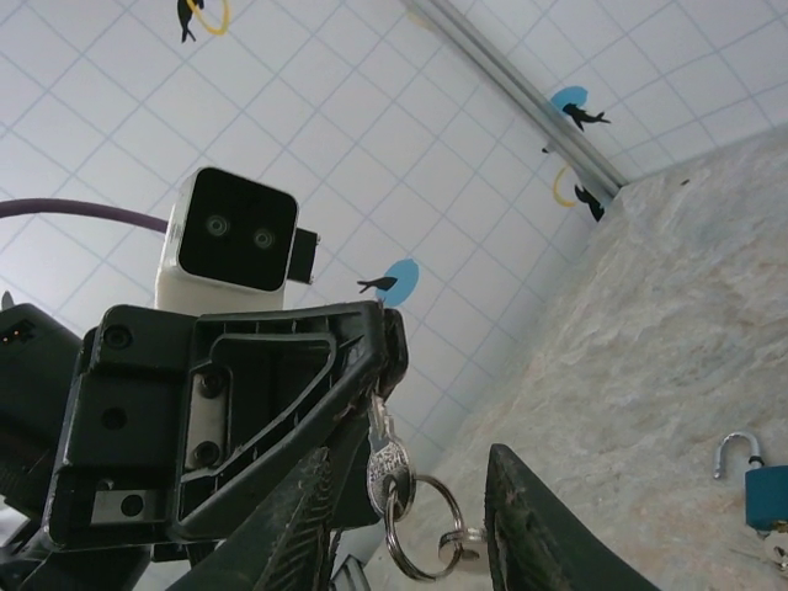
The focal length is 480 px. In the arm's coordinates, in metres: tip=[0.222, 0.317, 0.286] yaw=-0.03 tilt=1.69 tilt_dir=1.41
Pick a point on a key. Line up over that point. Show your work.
Key: pixel (379, 447)
Spot straight below the gripper: (409, 472)
Offset right in the image ≈ -0.003 m
Offset up in the image ≈ 0.007 m
Image right, in the arm's axes = (cos(yaw), sin(yaw)) = (cos(-0.03), sin(-0.03)) = (1.000, -0.030)
Image up, in the arm's axes = (-sin(yaw), cos(yaw)) = (0.030, 1.000)
Move = offset right × image right + offset up × image up = -0.003 × (1.000, -0.030) + 0.007 × (0.030, 1.000) = (-0.003, 0.007) m
Target = tip + move = (0.222, 0.317) + (-0.003, 0.007) = (0.219, 0.324) m
Distance to move = √((-0.003)² + 0.007²) = 0.008 m
Lined up before the move (within 0.02 m)? 0.008 < 0.02, so yes
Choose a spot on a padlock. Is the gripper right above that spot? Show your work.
Padlock: pixel (762, 489)
Spot straight below the gripper: (409, 472)
Offset right in the image ≈ 0.037 m
Offset up in the image ≈ 0.174 m, after correcting for the viewing angle (in raw pixels, the point is below the landing spot)
Image right, in the arm's axes = (cos(yaw), sin(yaw)) = (cos(-0.03), sin(-0.03)) = (1.000, -0.030)
Image up, in the arm's axes = (-sin(yaw), cos(yaw)) = (0.030, 1.000)
Move = offset right × image right + offset up × image up = 0.037 × (1.000, -0.030) + 0.174 × (0.030, 1.000) = (0.042, 0.173) m
Target = tip + move = (0.222, 0.317) + (0.042, 0.173) = (0.264, 0.490) m
Distance to move = √(0.042² + 0.173²) = 0.178 m
Lined up (within 0.02 m)? 0.178 ≥ 0.02, so no
